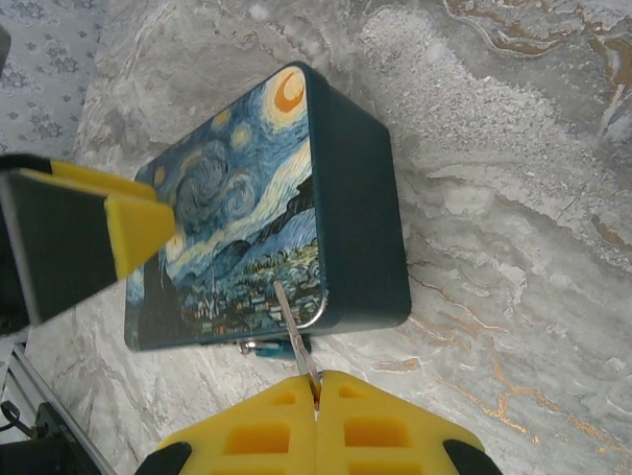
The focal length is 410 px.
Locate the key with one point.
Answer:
(291, 327)

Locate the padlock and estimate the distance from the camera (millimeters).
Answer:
(271, 350), 259 millimeters

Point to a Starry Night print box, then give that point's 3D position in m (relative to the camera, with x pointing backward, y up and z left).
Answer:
(357, 211), at (-0.191, 0.012, -0.019)

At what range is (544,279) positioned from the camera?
7.00 inches

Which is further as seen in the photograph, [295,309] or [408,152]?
[408,152]

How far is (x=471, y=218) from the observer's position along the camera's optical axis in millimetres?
204

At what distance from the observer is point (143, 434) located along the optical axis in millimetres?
366

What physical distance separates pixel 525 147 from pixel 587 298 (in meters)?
0.073

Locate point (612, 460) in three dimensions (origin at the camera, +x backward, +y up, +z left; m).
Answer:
(-0.152, -0.084, -0.111)

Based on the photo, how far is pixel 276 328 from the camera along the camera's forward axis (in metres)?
0.174

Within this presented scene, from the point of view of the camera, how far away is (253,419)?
0.233 feet

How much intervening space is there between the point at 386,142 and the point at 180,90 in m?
0.291

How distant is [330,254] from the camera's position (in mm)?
167

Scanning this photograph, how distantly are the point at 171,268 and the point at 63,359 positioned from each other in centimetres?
40.2

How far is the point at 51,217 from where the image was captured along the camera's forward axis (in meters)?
0.151

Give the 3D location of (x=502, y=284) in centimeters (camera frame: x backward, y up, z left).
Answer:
(-18.9, -2.2, -8.6)

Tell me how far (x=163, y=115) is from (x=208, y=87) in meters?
0.087

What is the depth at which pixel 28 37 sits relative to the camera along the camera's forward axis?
2.116 ft

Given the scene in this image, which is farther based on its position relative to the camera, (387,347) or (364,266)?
(387,347)
